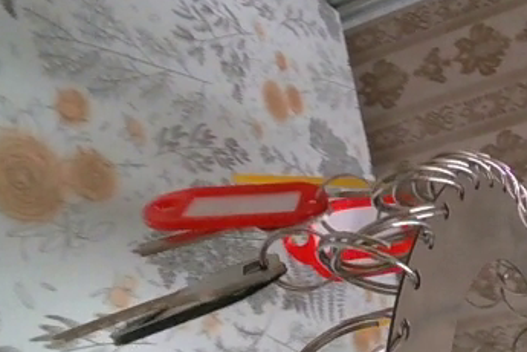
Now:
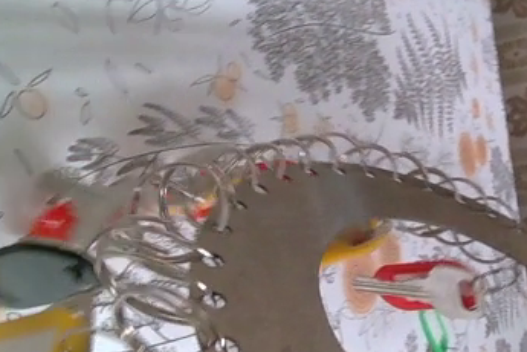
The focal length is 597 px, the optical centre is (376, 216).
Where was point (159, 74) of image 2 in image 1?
[61, 290]
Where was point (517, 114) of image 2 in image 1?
hidden
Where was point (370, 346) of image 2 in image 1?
out of view
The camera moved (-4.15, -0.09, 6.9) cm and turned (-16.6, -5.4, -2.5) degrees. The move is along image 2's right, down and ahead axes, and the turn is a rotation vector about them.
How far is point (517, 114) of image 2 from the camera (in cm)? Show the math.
In image 1: hidden, so can't triangulate
Depth ≈ 68.8 cm
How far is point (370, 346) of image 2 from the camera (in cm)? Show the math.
In image 1: out of view, so can't triangulate
Depth ≈ 35.4 cm
